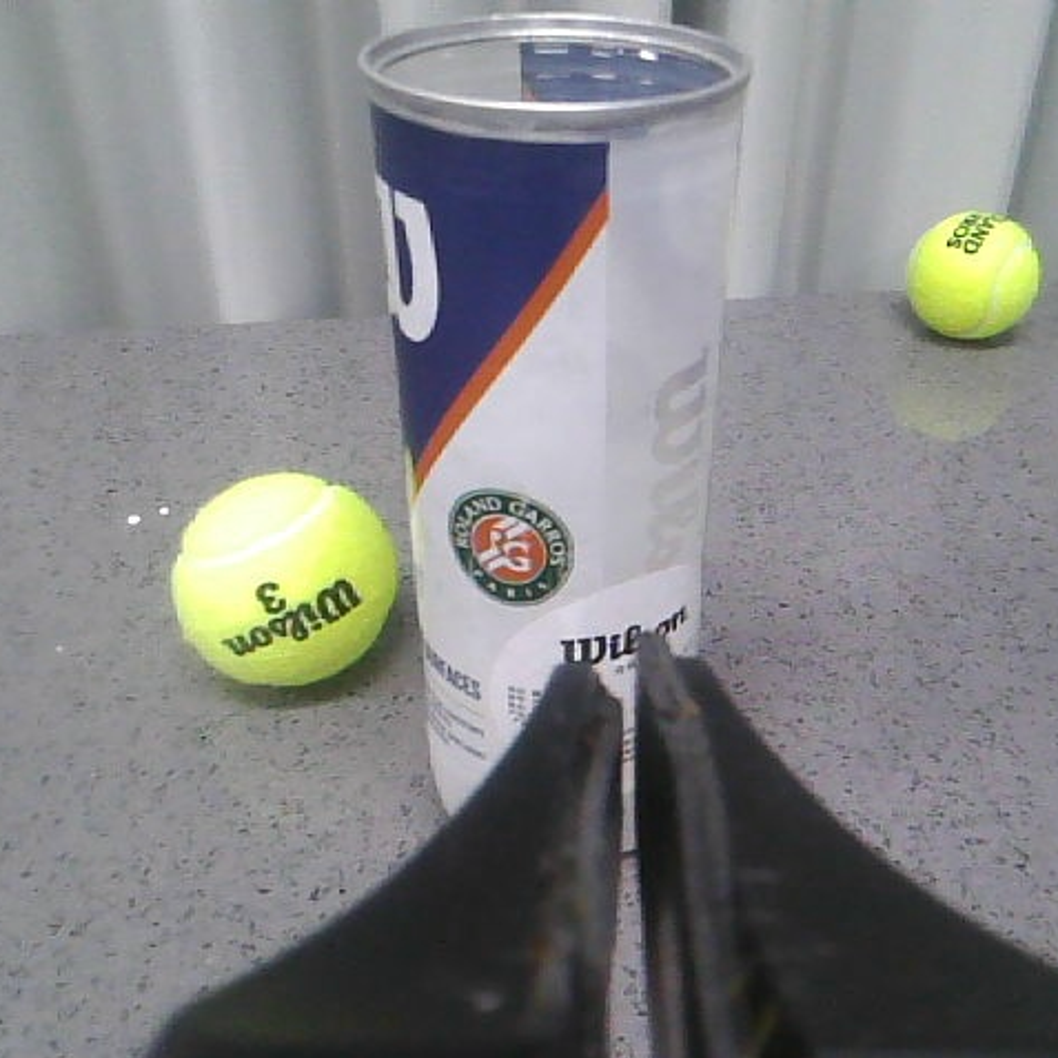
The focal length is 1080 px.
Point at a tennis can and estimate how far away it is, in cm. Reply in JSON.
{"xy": [553, 413], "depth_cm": 21.3}
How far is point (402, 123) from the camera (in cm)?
19.0
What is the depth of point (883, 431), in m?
0.51
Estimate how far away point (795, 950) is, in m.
0.07
